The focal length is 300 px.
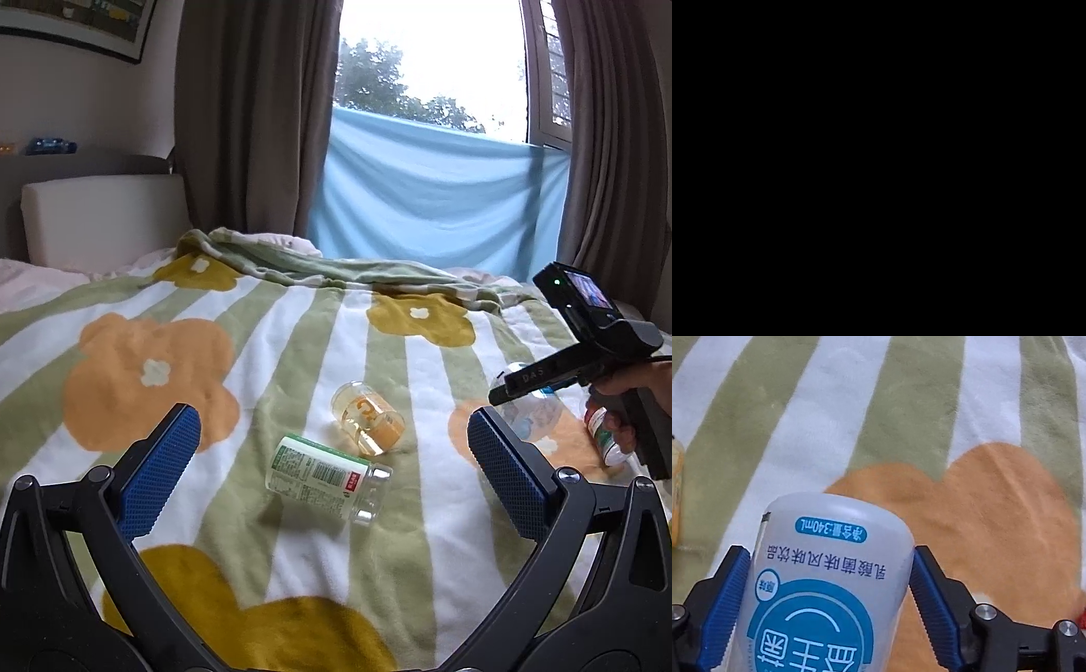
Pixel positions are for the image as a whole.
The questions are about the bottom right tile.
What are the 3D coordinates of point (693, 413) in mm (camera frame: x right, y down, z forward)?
(-166, -80, 228)

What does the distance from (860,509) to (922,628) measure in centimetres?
12.9

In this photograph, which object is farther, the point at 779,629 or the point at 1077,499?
the point at 1077,499

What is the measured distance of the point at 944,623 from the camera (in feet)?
0.264

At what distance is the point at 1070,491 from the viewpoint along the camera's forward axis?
0.228m

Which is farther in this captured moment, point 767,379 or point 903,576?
point 767,379

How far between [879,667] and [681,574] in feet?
0.565

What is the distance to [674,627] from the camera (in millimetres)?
60

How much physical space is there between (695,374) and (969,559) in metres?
0.297

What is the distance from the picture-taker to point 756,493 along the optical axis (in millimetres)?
210

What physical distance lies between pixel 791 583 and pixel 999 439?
0.215 metres

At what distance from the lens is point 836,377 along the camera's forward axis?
0.245 m

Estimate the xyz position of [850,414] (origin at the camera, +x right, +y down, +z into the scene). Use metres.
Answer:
(-0.022, -0.072, 0.236)

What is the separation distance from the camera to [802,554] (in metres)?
0.087

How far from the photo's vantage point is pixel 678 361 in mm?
241

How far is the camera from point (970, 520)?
21.6 centimetres
